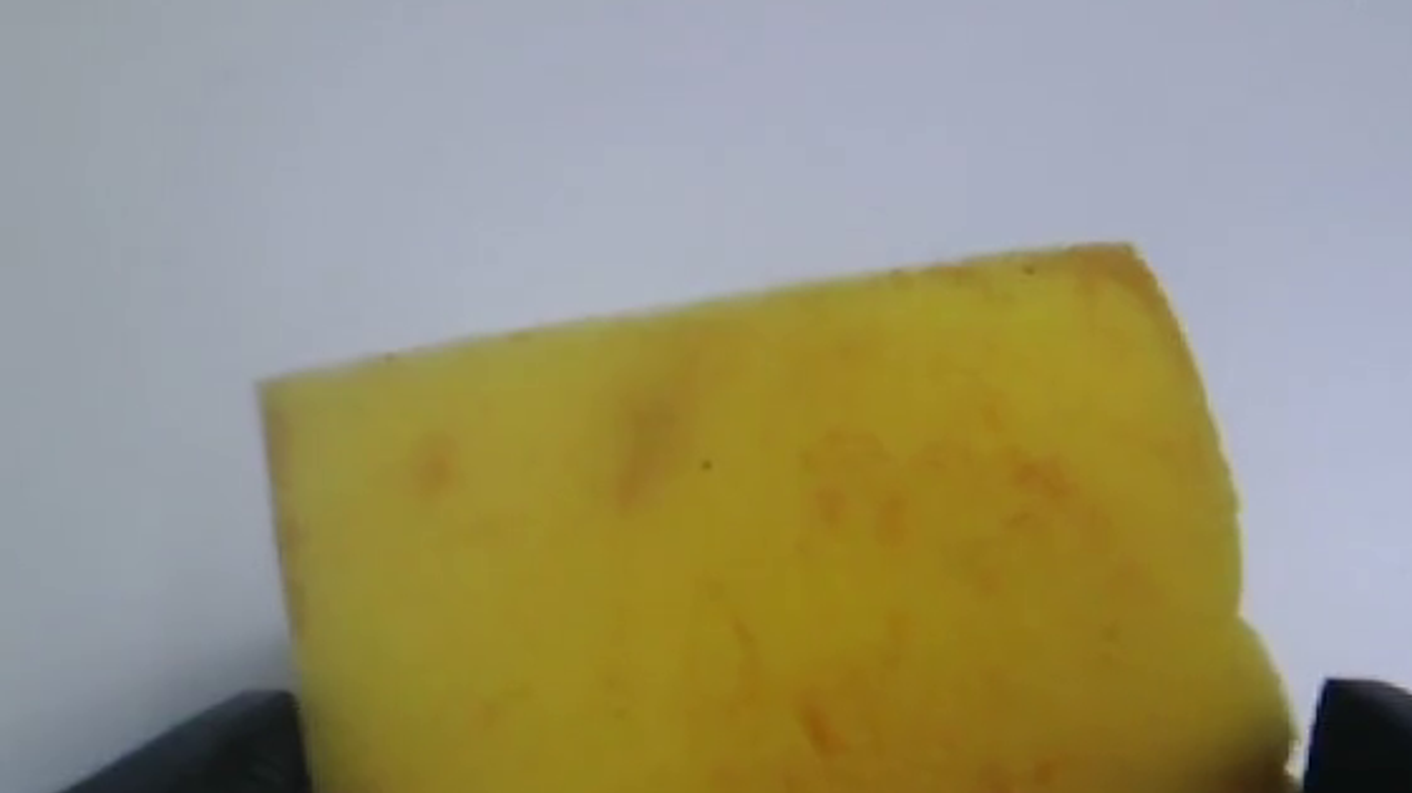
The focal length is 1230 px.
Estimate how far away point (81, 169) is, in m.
0.218
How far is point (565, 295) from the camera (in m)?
0.213
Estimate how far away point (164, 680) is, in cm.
18.0
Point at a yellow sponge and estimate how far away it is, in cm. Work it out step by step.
Pixel: (784, 703)
Edge pixels: (316, 790), (1285, 696)
Size in the image = sqrt((1285 - 316)**2 + (790 - 696)**2) = 974 px
Real size ~ 9.4 cm
Distance from the camera = focal length * real size / size in the image = 1230 * 9.4 / 974 = 11.9 cm
